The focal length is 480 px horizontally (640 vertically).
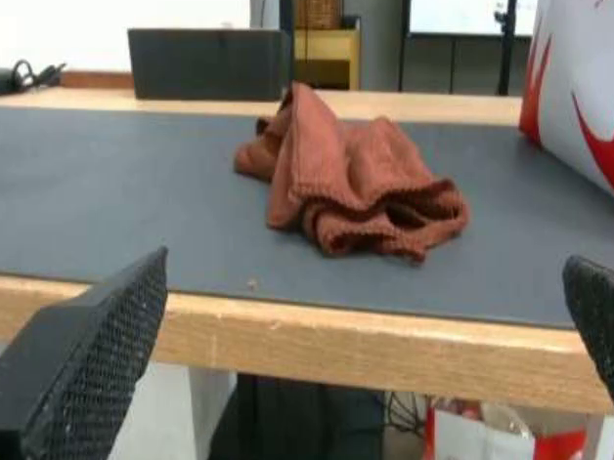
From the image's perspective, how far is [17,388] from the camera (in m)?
0.077

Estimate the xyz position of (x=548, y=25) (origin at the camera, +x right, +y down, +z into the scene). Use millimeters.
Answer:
(214, -135, 412)

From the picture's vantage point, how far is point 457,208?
269 mm

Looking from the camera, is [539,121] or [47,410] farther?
[539,121]

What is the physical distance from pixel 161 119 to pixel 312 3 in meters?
1.987

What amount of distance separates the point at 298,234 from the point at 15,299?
142 mm

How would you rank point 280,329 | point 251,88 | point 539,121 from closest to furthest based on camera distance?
point 280,329
point 539,121
point 251,88

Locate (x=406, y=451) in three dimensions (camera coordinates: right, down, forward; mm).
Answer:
(255, 427, 1200)

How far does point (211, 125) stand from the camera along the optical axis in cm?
53.3

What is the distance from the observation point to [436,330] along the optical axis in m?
0.192

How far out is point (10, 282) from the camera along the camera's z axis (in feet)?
0.754

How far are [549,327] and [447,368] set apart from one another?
0.146ft

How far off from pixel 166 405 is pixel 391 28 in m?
2.141

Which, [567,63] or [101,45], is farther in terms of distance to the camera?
[101,45]

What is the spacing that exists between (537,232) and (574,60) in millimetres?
158

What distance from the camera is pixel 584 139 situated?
354 mm

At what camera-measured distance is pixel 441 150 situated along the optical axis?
439 mm

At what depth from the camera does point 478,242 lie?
10.31 inches

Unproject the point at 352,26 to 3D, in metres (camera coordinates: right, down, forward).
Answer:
(0.253, -0.842, 2.630)

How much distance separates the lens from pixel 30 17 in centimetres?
94.0

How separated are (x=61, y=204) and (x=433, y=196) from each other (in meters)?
0.238

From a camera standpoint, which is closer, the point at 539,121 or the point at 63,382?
the point at 63,382

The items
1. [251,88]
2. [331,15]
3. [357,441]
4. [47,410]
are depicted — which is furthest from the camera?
[331,15]
